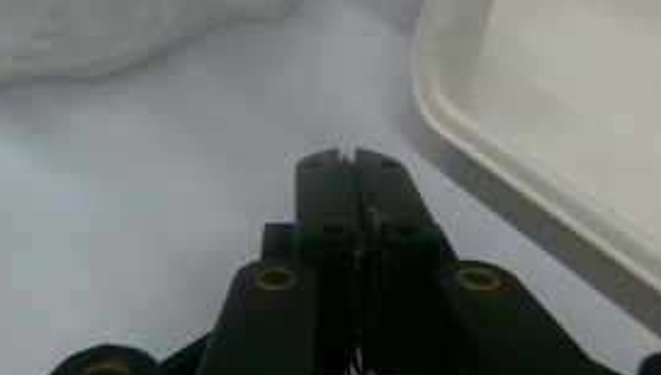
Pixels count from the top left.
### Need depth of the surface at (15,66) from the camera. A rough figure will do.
Estimated at 6 in.

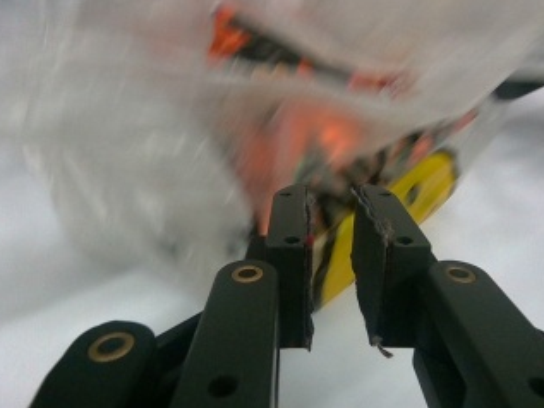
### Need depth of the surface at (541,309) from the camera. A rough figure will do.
Estimated at 8 in.

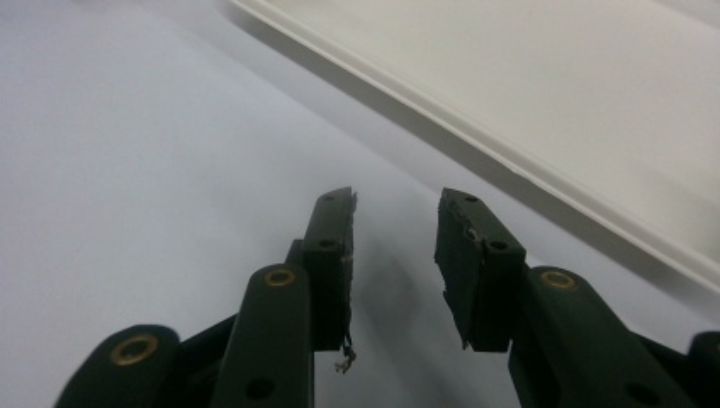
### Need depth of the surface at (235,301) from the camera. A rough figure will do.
Estimated at 5 in.

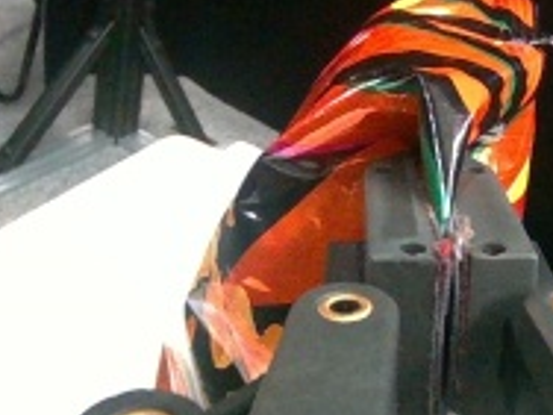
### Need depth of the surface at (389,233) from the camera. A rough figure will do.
Estimated at 3 in.

